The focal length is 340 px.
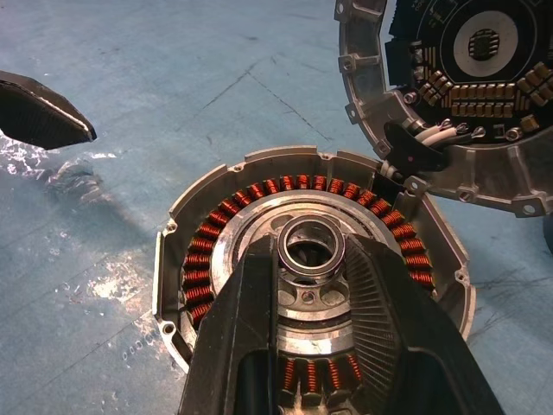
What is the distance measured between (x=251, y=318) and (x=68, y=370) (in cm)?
8.8

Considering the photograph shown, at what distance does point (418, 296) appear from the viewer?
70 mm

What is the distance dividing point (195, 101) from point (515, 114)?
0.580 ft

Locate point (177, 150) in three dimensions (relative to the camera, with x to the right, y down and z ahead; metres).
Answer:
(-0.052, -0.031, 0.188)

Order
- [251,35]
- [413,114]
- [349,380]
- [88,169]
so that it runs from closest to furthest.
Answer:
[349,380], [413,114], [88,169], [251,35]

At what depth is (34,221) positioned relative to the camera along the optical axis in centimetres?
15.7

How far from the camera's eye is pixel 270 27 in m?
0.29

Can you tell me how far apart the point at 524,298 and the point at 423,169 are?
6.7cm

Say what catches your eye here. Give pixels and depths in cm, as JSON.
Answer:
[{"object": "housing", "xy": [207, 252], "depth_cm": 11.4}, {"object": "lid", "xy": [470, 103], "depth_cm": 9.9}]

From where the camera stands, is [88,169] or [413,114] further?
[88,169]

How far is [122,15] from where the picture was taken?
0.31 meters

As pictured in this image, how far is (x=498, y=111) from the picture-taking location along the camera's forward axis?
0.306 ft

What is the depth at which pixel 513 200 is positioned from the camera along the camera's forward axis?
0.10 m

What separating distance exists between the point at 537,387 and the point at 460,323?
0.155 ft

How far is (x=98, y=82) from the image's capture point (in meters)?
0.24

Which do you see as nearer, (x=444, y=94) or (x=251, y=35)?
(x=444, y=94)

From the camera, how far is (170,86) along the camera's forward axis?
0.759ft

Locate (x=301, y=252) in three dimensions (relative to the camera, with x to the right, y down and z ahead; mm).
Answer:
(9, 14, 109)
